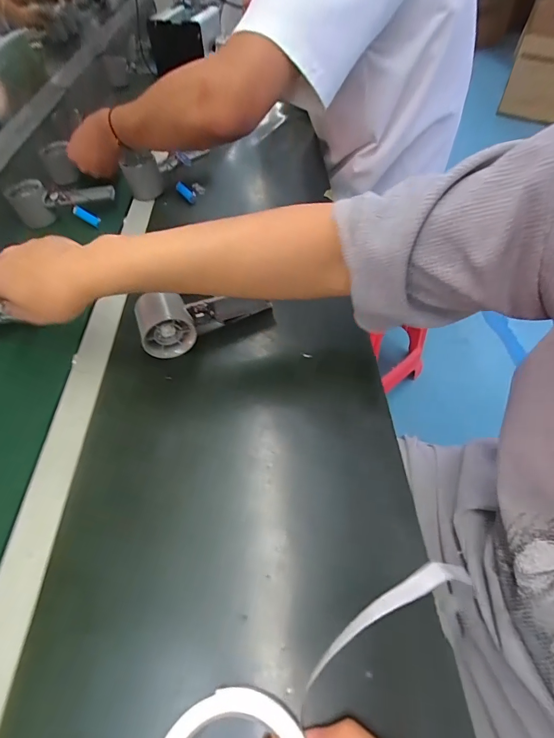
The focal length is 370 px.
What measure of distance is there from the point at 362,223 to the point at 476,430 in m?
0.937

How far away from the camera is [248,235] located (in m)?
0.326

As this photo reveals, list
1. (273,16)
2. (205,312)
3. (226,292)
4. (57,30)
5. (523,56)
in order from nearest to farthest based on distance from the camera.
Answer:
(226,292), (205,312), (273,16), (57,30), (523,56)

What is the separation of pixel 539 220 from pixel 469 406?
91.4 centimetres

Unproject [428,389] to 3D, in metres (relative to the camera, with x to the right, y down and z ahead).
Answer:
(0.434, 0.057, 1.065)

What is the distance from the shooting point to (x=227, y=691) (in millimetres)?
240

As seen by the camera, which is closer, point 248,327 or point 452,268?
point 452,268

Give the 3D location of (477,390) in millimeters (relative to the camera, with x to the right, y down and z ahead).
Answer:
(537, 57, 997)

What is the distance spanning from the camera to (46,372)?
0.536m

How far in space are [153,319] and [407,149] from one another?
0.528 m

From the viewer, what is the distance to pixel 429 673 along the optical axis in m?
0.303

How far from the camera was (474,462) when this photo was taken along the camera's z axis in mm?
447

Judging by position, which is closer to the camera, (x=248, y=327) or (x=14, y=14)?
(x=248, y=327)

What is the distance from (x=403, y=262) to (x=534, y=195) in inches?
3.26

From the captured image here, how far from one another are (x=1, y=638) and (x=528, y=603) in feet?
1.351

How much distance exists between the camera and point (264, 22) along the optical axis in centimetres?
52.4

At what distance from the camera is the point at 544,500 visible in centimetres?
29.5

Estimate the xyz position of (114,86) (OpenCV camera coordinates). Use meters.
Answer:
(-0.395, -0.686, 0.903)

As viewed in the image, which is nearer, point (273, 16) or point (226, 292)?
point (226, 292)

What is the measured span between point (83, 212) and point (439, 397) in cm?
96.2

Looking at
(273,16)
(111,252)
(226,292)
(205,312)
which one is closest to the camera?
(111,252)

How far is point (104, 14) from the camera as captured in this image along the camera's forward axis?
1.426 meters

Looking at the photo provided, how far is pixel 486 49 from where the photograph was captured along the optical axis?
6.116 feet
